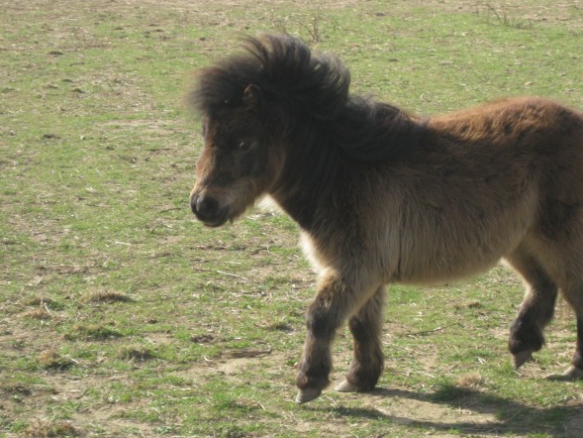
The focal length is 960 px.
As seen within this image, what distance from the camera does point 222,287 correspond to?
24.5ft

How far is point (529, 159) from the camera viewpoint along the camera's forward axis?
581 centimetres

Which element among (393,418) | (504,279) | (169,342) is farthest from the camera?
(504,279)

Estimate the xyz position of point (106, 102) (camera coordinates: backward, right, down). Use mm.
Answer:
(-13229, -2554, -1605)

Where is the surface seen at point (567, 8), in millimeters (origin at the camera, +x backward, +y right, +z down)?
(-17799, 5087, -3875)

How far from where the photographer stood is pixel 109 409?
550cm

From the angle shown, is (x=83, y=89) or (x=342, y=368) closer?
(x=342, y=368)

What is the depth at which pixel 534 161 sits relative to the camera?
5809 millimetres

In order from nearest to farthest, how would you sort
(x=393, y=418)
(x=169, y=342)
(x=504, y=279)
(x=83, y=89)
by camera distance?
(x=393, y=418) → (x=169, y=342) → (x=504, y=279) → (x=83, y=89)

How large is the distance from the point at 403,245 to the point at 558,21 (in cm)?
1237

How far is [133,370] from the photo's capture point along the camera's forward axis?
6.04 metres

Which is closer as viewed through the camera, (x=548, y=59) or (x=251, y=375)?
(x=251, y=375)

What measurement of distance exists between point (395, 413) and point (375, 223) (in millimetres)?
1108

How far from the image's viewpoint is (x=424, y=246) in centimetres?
577

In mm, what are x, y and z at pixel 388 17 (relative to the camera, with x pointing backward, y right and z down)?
(-17906, 1802, -3744)

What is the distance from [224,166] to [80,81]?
30.5ft

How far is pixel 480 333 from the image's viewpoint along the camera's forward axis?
667 cm

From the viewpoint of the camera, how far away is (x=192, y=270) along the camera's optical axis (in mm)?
7846

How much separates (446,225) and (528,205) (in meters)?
0.51

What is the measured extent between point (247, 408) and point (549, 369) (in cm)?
200

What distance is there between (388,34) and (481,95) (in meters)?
4.37

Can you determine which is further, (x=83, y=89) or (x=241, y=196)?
(x=83, y=89)

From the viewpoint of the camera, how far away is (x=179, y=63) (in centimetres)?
1527
